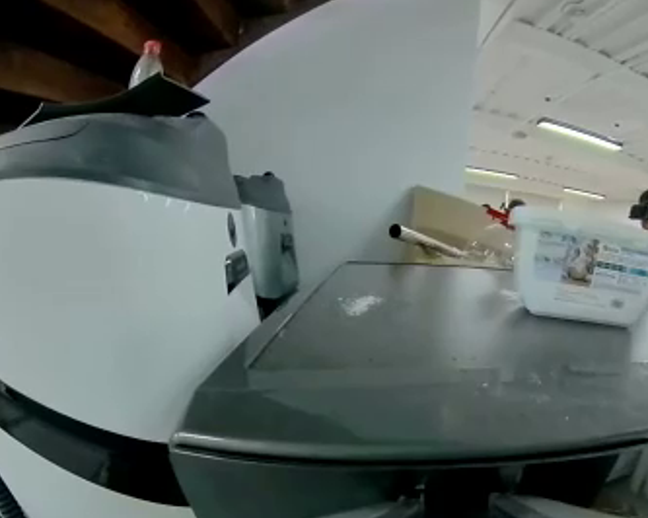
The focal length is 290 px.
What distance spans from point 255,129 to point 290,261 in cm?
69.2

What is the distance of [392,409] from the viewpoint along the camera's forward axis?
0.106 meters

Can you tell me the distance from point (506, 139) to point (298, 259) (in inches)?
160.12

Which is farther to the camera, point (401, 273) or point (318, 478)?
point (401, 273)

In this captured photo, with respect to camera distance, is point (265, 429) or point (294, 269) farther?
point (294, 269)

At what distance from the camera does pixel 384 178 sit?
4.910 ft

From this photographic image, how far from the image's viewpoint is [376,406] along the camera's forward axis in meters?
0.110

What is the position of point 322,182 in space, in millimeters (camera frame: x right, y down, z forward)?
(-18, -368, 1509)

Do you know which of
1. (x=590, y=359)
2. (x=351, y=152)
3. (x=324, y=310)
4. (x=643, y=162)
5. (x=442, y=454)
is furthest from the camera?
(x=643, y=162)

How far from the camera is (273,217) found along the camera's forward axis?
1114 mm

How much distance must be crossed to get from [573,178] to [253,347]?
5884 millimetres

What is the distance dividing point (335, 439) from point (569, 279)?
9.54 inches

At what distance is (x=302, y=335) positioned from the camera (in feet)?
0.667

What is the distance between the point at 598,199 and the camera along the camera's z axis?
384.9 centimetres

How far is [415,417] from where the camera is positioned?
9.8cm

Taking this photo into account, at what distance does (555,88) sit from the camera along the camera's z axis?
2400mm

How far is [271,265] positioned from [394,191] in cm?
75.7

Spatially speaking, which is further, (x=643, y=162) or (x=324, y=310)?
(x=643, y=162)

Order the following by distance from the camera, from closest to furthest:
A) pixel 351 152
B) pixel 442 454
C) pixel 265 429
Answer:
pixel 442 454 < pixel 265 429 < pixel 351 152

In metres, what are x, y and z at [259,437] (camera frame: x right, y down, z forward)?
(-0.028, 0.062, 0.100)

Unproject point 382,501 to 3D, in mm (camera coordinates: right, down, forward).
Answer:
(15, 92, 88)

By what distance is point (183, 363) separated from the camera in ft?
1.127

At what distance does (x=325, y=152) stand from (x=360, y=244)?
47.1cm
